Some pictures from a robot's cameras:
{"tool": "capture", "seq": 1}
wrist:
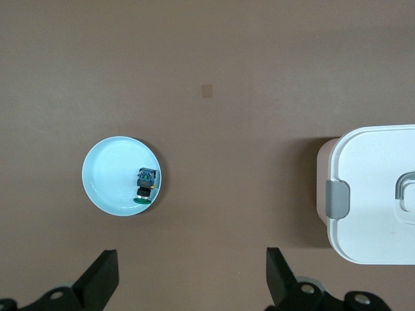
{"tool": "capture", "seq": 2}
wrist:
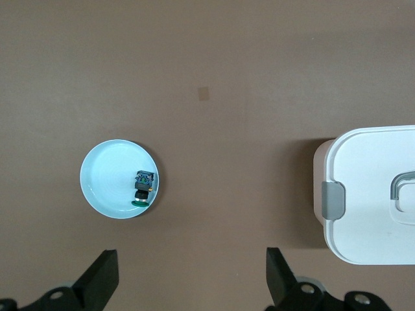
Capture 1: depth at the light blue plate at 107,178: 58.7 cm
